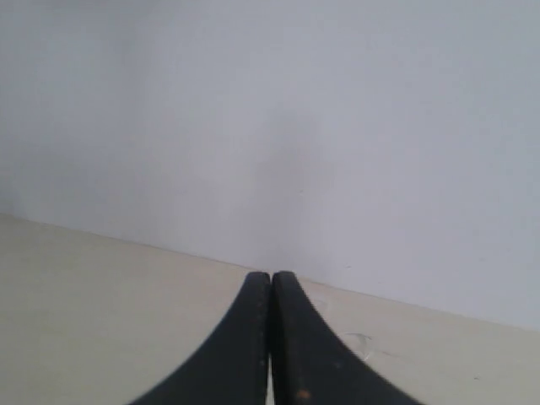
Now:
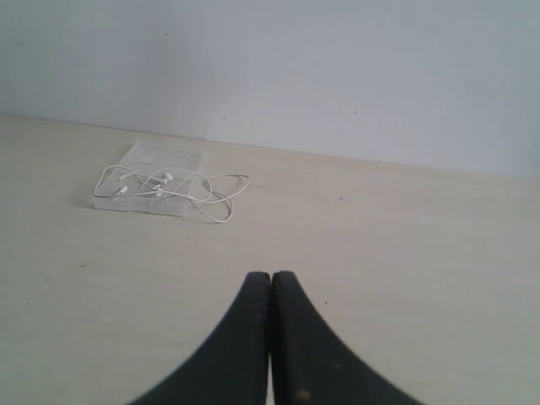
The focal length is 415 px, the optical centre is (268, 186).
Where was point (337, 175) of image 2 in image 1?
[471, 345]
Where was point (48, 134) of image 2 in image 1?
[193, 273]
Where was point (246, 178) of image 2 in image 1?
[371, 340]
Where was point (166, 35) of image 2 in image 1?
[301, 194]
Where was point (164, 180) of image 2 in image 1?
hidden
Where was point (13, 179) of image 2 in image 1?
[164, 321]
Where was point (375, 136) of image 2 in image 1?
[514, 302]
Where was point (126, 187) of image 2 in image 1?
hidden
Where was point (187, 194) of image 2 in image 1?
hidden
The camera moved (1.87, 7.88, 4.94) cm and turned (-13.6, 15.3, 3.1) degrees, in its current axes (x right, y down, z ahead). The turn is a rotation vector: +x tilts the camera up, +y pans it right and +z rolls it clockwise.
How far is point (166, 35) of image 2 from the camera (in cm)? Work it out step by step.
In image 1: (301, 194)
Lens distortion: small
With the camera's turn undone = (301, 194) rotated by (13.6, -15.3, -3.1) degrees = (186, 94)
Shift in y = 94 - 35 = 59 px
Pixels from centre = 94 - 186 = -92 px
Depth = (focal length * move down - pixels from centre * move ahead) / shift = (415 * 7.88 - (-92) * 4.94) / 59 = (3270.2 - (-454.48)) / 59 = 3724.68 / 59 = 63.1 cm
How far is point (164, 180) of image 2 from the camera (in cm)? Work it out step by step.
In image 1: hidden, so can't triangulate
Depth by eye ~ 58.4 cm
